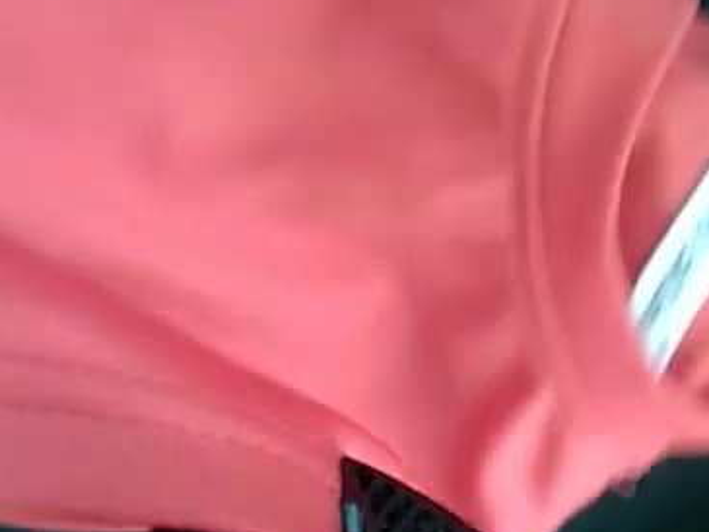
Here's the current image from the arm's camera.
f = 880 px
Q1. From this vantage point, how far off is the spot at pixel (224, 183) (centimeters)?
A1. 15.1cm

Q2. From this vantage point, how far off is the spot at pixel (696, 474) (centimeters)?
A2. 18.3cm

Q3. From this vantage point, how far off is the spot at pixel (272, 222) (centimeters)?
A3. 15.3cm

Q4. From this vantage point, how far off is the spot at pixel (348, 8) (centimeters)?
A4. 15.0cm

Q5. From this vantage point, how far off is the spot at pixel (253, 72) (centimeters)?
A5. 15.0cm

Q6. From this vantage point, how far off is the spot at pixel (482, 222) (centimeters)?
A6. 15.8cm

